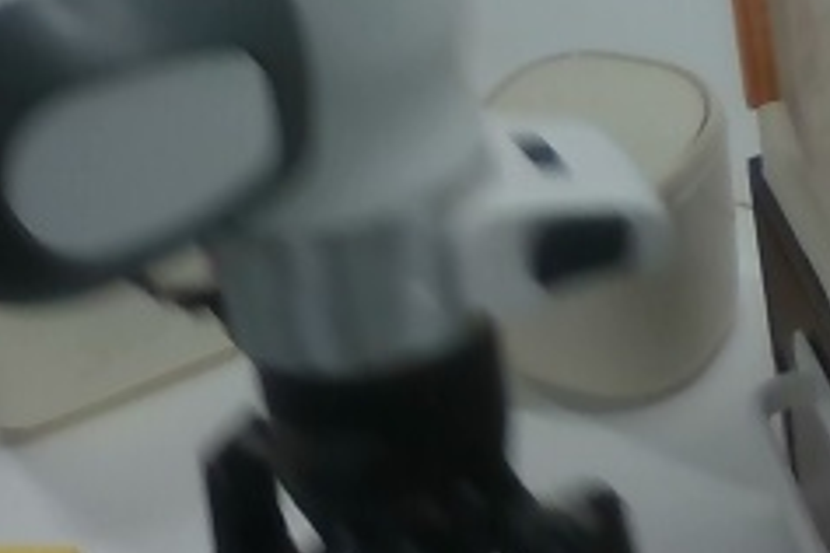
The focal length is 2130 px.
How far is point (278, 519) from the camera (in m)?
0.712
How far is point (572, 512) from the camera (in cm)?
62.3
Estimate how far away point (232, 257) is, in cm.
58.7
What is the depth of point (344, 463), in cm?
61.2
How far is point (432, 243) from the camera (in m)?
0.580
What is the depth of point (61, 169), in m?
0.506
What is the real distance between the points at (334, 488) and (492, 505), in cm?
4.8
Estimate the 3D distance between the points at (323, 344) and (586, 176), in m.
0.088
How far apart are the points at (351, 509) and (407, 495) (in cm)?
1.8
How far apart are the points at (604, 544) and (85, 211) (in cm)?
20.6
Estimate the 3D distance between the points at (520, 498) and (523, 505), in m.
0.005
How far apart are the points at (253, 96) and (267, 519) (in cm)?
22.9
